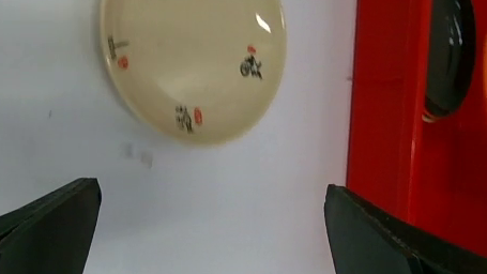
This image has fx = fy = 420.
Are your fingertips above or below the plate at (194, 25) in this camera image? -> below
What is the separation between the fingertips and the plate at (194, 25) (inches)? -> 6.8
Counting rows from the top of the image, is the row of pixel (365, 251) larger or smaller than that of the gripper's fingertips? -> larger
